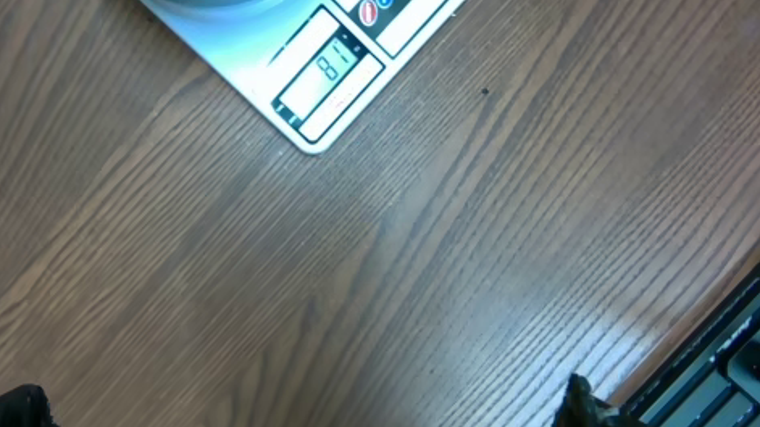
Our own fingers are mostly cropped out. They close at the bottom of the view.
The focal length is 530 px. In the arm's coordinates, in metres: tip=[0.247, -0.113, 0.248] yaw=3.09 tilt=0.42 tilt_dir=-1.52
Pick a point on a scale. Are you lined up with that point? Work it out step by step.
Scale: at (310, 36)
Going straight down, the gripper lands at: (326, 266)
Error right in the picture ~ -0.012 m
Error up in the picture ~ 0.147 m
Picture right, in the arm's axes = (cos(yaw), sin(yaw)) = (cos(3.09), sin(3.09)) = (-0.999, 0.052)
Picture up, in the arm's axes = (-sin(yaw), cos(yaw)) = (-0.052, -0.999)
Move = error right * picture right + error up * picture up = -0.012 * (-0.999, 0.052) + 0.147 * (-0.052, -0.999) = (0.004, -0.147) m
Target = tip + move = (0.247, -0.113) + (0.004, -0.147) = (0.251, -0.260) m
Length of the move = sqrt(0.004**2 + (-0.147)**2) = 0.147 m
Lined up (within 0.02 m)? 0.147 >= 0.02, so no
